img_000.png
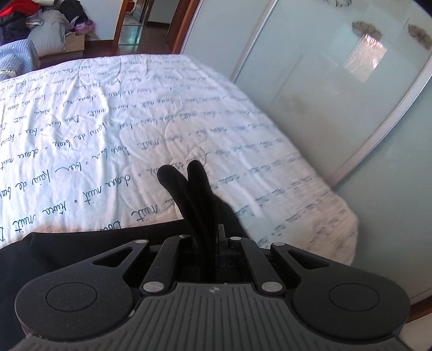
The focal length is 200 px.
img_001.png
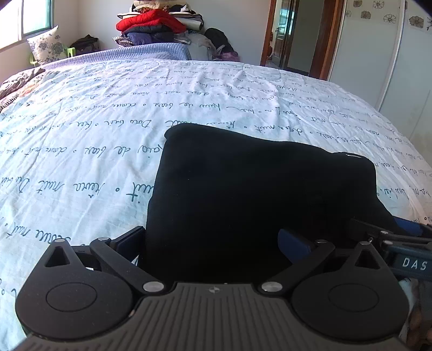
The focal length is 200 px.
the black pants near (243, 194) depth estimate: 16 cm
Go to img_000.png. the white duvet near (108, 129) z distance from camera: 35 cm
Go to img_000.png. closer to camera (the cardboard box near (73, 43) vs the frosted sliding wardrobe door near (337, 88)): the frosted sliding wardrobe door
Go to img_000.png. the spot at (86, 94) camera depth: 39 cm
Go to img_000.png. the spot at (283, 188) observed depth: 42 cm
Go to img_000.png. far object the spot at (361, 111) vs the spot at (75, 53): the spot at (75, 53)
